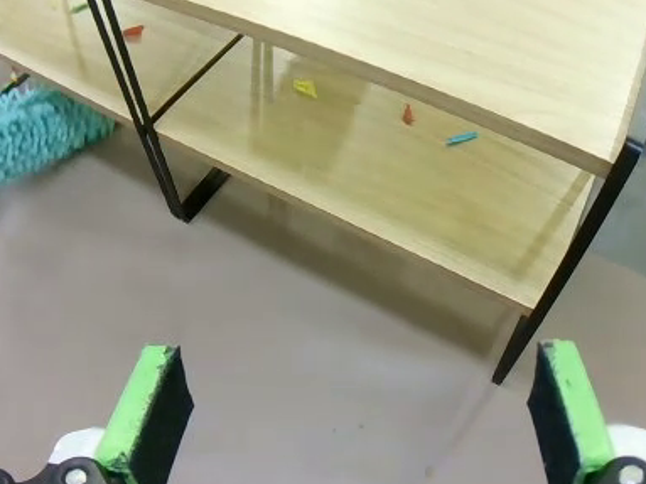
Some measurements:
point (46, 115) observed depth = 26 in
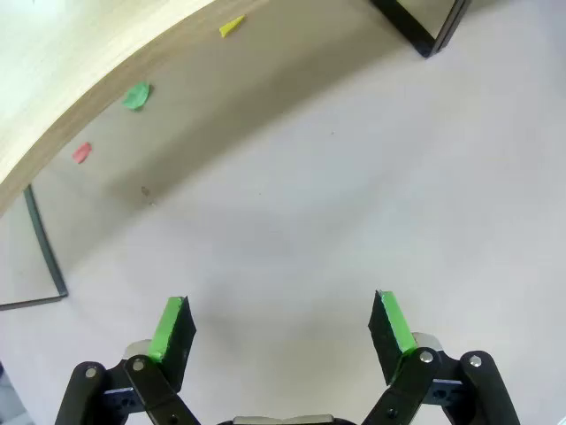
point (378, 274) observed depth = 9 in
